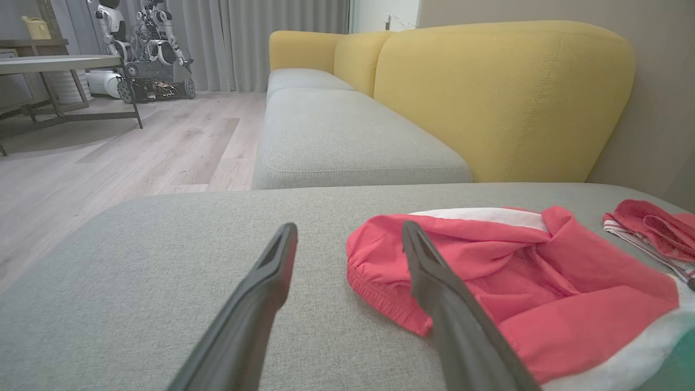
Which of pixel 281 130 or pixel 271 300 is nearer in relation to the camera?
pixel 271 300

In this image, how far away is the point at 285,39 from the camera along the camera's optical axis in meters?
2.48

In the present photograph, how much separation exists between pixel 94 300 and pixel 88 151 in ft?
5.75

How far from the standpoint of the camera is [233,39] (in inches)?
119.65

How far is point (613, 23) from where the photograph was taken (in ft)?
2.12

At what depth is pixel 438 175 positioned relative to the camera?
0.66m

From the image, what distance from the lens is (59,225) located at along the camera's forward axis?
0.88m

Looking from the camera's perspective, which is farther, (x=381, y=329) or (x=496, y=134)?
(x=496, y=134)

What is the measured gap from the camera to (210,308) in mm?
227

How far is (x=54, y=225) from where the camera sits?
2.877 ft

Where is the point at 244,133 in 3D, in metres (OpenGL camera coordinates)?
(-0.728, 0.520, -1.855)

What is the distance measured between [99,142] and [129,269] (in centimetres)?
189.1

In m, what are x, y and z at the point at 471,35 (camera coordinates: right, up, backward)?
(0.372, 0.518, -0.779)

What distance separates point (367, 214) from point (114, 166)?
1529 mm

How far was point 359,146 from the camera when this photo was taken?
2.199 ft

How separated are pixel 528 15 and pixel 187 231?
1.23 metres

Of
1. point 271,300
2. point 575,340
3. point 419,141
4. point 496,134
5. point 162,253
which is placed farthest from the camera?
point 419,141

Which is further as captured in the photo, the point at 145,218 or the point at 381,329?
the point at 145,218

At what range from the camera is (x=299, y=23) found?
3.11 meters

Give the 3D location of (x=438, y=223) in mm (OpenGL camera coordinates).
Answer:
(88, -16, -257)

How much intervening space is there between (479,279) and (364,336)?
0.11 meters

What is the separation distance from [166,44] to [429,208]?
10.980ft

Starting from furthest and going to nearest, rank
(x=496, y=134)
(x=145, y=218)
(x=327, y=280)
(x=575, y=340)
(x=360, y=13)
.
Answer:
(x=360, y=13), (x=496, y=134), (x=145, y=218), (x=327, y=280), (x=575, y=340)
